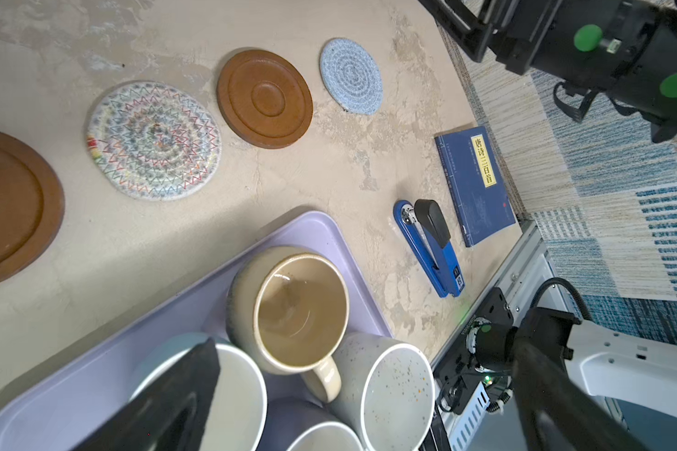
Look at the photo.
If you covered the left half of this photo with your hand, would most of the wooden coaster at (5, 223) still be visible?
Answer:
no
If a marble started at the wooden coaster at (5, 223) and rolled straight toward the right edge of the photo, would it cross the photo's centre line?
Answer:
yes
